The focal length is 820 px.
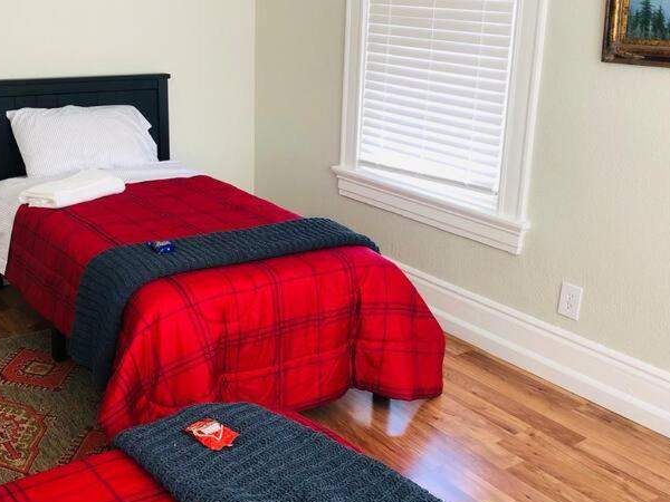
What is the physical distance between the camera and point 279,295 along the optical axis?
8.43ft

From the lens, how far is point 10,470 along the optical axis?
96.5 inches

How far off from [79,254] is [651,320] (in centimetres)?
197

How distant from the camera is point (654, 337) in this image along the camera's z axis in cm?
283

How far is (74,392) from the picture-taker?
291 centimetres

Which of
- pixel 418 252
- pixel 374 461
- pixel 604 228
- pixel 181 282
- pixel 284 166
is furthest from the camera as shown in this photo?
pixel 284 166

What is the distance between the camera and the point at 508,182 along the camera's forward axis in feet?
10.4

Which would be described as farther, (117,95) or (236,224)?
(117,95)

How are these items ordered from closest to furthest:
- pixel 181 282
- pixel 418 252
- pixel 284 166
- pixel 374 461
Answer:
pixel 374 461 → pixel 181 282 → pixel 418 252 → pixel 284 166

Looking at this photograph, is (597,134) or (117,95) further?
(117,95)

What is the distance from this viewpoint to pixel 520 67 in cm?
305

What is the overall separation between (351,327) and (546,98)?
1.12m

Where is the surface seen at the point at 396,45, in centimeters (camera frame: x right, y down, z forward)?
(27, -90, 359)

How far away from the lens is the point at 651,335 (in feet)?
9.32

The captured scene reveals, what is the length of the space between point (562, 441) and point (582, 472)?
0.59 ft

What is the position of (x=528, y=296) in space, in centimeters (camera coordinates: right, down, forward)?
(76, 18, 323)

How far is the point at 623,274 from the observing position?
9.48 feet

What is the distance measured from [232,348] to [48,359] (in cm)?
103

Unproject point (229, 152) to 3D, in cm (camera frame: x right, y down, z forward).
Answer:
(-59, -55, 455)

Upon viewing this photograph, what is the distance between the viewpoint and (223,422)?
1795 mm

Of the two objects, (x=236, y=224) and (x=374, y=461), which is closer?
(x=374, y=461)

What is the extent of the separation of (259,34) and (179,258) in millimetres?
2206

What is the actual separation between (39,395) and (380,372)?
120 cm
